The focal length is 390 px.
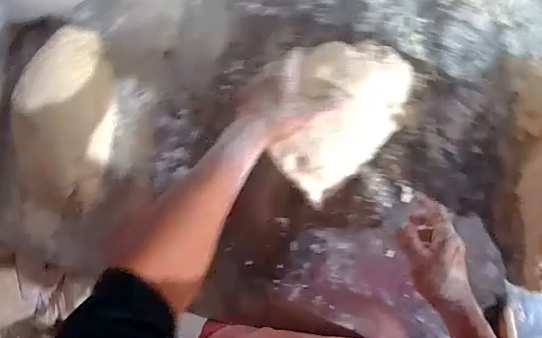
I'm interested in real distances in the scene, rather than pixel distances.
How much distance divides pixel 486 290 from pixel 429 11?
0.452 m

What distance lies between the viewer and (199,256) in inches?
14.78

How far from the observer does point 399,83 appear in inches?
18.97

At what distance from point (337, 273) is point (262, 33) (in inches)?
15.90

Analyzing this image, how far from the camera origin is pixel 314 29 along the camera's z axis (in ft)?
1.903

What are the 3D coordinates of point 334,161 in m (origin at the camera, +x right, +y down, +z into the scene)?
(0.081, -0.009, 0.494)

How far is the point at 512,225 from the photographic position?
520 millimetres

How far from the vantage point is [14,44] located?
26.84 inches

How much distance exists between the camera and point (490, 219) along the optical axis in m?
0.535

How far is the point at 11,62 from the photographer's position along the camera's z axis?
677 millimetres

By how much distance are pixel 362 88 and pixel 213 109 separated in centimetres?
24.6

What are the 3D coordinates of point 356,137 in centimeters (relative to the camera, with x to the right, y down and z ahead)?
(10.9, -4.1, 48.9)

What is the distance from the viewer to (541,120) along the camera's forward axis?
467mm

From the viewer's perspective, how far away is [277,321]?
1.900 feet

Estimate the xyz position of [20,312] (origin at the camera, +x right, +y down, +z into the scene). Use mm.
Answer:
(-727, 428, 900)
